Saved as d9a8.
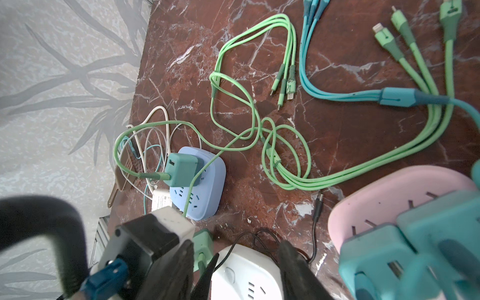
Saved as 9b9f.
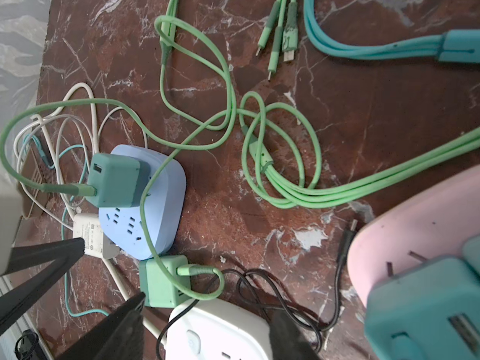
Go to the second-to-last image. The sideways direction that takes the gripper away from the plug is left.
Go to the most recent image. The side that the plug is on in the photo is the left.
